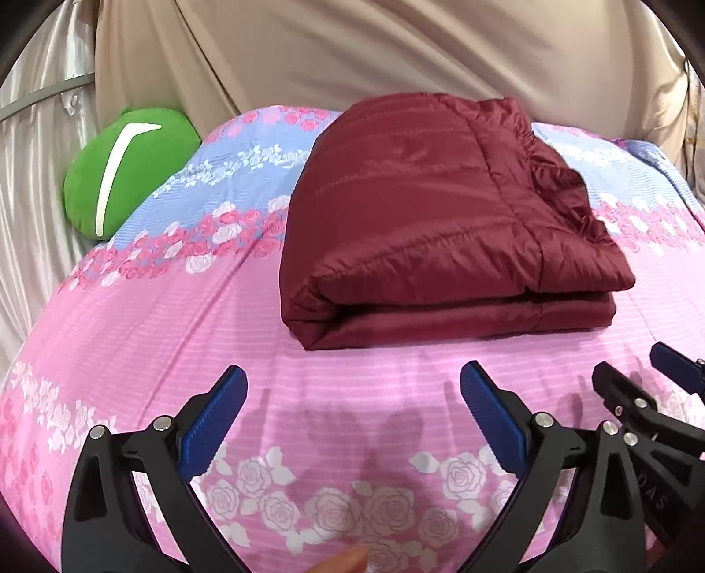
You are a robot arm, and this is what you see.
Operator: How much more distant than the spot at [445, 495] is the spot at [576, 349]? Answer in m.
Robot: 0.042 m
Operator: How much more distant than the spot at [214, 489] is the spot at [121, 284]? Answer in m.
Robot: 0.157 m
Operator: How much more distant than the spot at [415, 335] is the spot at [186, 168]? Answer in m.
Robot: 0.307 m
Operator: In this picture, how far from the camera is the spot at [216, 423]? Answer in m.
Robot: 0.079 m
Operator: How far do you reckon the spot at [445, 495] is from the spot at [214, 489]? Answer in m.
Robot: 0.135 m
